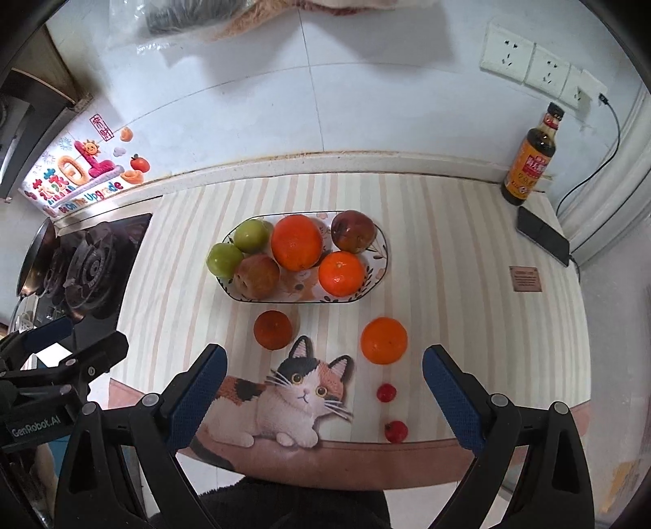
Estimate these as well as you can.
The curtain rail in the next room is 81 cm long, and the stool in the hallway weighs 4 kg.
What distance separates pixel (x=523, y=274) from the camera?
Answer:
~0.351 m
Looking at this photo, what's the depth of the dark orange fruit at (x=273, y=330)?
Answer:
~0.320 m
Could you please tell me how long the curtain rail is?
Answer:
81 cm
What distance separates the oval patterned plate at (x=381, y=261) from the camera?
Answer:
~0.368 m
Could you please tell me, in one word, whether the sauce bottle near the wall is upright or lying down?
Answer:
Upright
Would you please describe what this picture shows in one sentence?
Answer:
A gripper's two jaws reach towards a striped, cat-printed table covering that holds a plate of fruit, some loose fruit, a bottle and a phone, with a gas stove to the left.
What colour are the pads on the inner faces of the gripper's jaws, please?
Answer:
Dark blue
